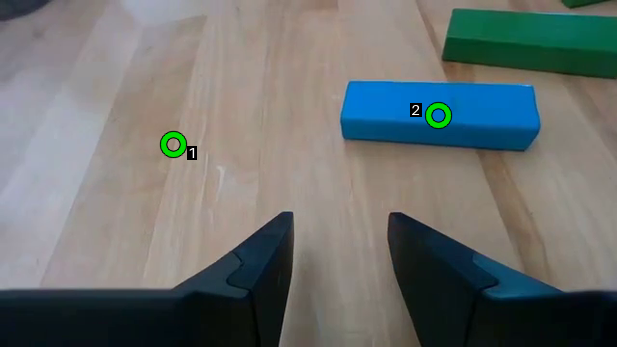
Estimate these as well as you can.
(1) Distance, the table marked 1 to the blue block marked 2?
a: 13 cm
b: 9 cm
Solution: a
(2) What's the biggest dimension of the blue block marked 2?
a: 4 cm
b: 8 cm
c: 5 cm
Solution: b
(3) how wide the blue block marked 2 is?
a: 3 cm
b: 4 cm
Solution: a
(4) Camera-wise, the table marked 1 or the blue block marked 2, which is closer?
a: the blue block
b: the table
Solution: a
